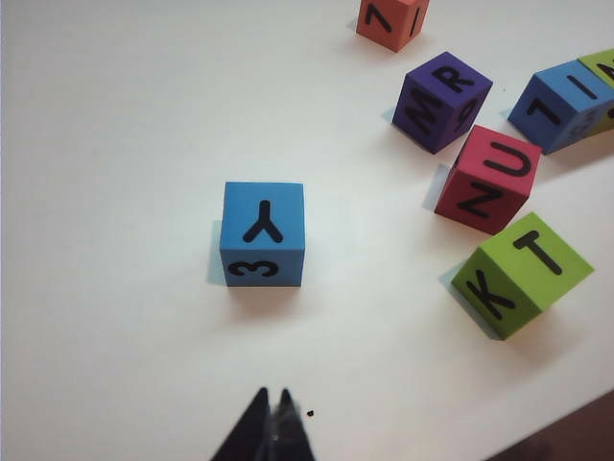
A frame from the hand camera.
alignment offset from the gripper axis to the orange block at pixel (390,23): 0.079 meters to the right; 0.050 meters up
estimated depth of the orange block at pixel (390,23): 0.427 meters
left/right shift for the blue block at pixel (263,221): 0.024 meters to the left
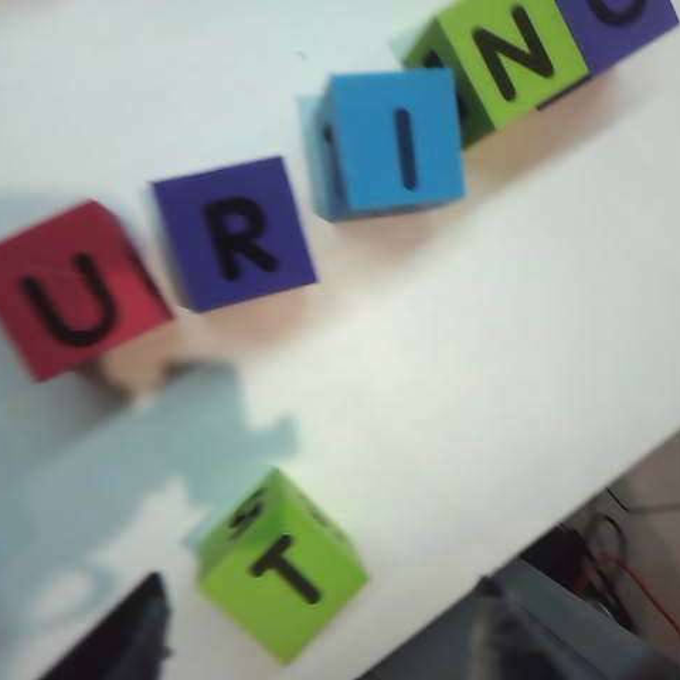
alignment offset from the gripper axis to the blue block at pixel (233,223): 0.049 meters to the left; 0.001 meters up
estimated depth of the blue block at pixel (233,223): 0.243 meters
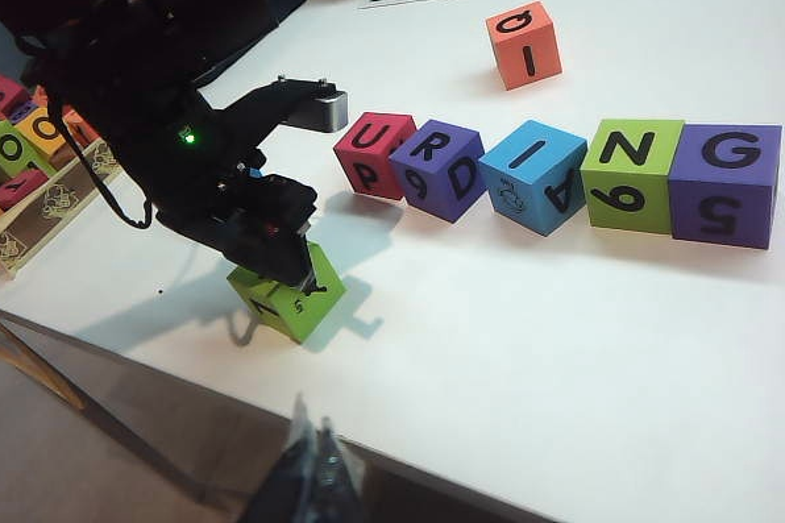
estimated depth of the blue block at pixel (531,170): 0.384 meters
